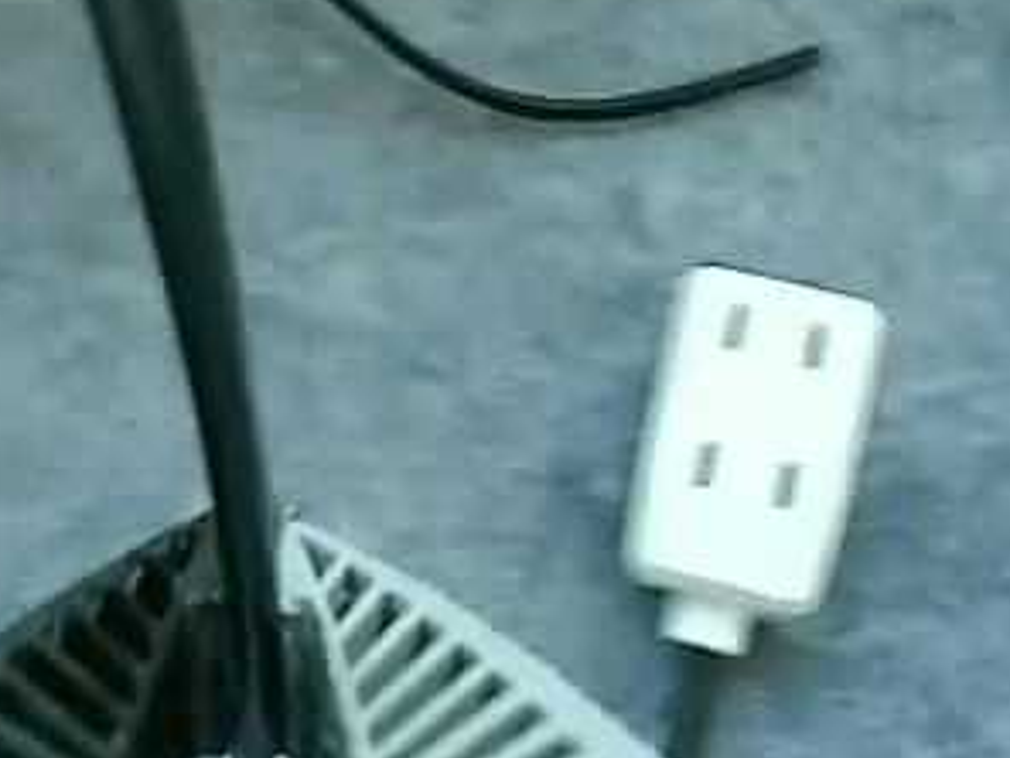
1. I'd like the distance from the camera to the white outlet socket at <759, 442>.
~9.0 in
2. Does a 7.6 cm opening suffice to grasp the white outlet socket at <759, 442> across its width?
yes
